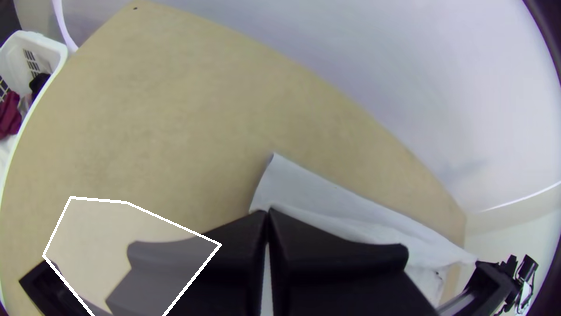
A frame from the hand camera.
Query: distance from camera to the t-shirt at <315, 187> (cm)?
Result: 23
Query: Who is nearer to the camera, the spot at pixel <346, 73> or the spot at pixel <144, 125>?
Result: spot at pixel <144, 125>
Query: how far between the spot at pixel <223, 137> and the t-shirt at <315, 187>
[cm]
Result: 12
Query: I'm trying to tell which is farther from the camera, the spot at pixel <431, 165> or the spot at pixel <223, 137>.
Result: spot at pixel <431, 165>
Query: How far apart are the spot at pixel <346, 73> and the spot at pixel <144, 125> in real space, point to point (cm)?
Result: 36
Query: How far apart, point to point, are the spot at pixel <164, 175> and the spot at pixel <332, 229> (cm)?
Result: 19
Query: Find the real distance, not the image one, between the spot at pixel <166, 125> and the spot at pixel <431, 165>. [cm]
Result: 68
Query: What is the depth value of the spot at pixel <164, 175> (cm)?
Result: 17
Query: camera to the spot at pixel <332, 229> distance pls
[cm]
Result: 22
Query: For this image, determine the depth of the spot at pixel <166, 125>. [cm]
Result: 18
